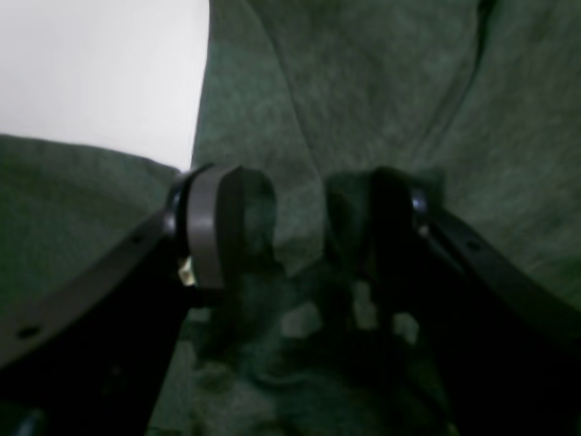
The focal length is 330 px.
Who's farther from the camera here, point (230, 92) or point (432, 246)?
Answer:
Point (230, 92).
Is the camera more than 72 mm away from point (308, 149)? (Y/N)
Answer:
Y.
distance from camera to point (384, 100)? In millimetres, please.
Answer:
109 mm.
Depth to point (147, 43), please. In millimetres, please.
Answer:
146 mm.
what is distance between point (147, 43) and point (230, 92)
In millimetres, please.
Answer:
54 mm.
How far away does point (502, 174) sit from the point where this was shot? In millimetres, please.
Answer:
103 mm.
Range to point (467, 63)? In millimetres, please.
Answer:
100 mm.
